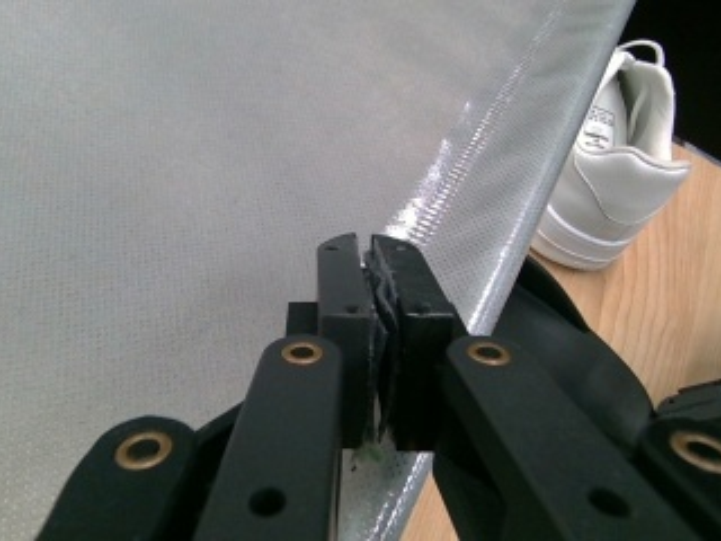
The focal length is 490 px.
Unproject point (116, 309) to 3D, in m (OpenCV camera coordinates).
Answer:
(-0.058, 0.009, 0.110)

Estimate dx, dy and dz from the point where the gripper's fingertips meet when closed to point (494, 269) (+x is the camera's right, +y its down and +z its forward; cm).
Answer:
(2.8, -0.2, -0.7)

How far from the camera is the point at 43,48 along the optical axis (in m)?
0.131

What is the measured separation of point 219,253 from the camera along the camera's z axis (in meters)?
0.124

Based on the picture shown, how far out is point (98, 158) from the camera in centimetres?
12.5

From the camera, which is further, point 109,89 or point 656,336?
point 656,336

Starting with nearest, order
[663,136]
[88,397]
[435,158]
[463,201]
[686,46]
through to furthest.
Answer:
[88,397], [463,201], [435,158], [663,136], [686,46]

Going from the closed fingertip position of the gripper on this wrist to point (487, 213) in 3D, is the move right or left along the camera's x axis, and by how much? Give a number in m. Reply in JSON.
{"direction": "right", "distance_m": 0.031}

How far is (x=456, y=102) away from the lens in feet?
0.531

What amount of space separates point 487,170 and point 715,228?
41.8 cm

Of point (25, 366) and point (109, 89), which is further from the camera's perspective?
point (109, 89)

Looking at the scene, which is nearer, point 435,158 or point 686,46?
point 435,158

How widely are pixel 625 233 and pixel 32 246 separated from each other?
358 mm

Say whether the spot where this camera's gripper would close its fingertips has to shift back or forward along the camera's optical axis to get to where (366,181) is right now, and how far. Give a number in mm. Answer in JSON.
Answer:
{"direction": "forward", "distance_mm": 30}

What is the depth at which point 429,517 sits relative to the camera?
0.278 m

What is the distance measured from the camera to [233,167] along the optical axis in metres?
0.136

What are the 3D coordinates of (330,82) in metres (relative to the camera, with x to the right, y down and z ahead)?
(-0.010, -0.059, 0.154)

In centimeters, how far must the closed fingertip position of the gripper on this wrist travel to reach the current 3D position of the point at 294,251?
1.8

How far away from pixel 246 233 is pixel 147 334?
40 mm

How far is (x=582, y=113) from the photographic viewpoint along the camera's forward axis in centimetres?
16.0

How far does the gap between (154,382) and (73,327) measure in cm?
3.1

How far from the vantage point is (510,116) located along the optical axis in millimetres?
158

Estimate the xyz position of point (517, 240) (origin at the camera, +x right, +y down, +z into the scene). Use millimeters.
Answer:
(36, -7, 116)

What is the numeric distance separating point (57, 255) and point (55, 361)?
0.027 metres

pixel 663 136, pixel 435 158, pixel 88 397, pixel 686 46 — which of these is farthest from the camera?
pixel 686 46

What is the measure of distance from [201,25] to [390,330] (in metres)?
0.121

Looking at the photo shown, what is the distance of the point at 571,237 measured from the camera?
36.2 cm
